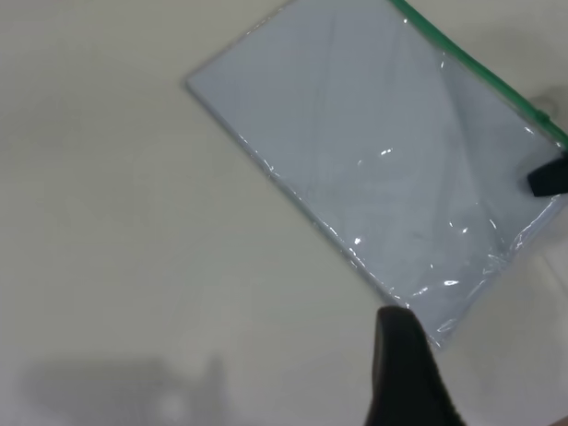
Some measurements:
does the camera sit more than 20 centimeters from the surface at 290,227
Answer: yes
Estimate the distance from the camera to the surface at 429,185.
Answer: about 52.5 centimeters
How much distance separates the camera from the surface at 528,207?
Answer: about 53.9 centimeters
Less than 71 centimeters from the camera: is that where the surface at 455,353 is?
Answer: yes
Let me check the distance from the surface at 429,185 to the surface at 528,207.
Answer: about 10.0 centimeters
